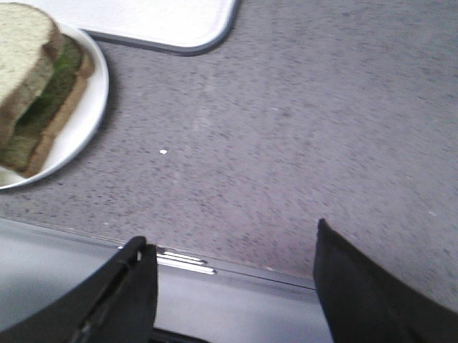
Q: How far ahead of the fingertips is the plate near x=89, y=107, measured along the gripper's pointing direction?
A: 234 mm
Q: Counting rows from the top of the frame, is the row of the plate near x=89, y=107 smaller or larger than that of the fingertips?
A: smaller
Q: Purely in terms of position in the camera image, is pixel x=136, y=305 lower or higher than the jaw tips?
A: lower
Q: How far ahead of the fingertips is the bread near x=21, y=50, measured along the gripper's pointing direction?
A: 199 mm
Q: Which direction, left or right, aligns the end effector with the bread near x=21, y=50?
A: left
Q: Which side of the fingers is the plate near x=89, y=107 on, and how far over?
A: left by 135 mm
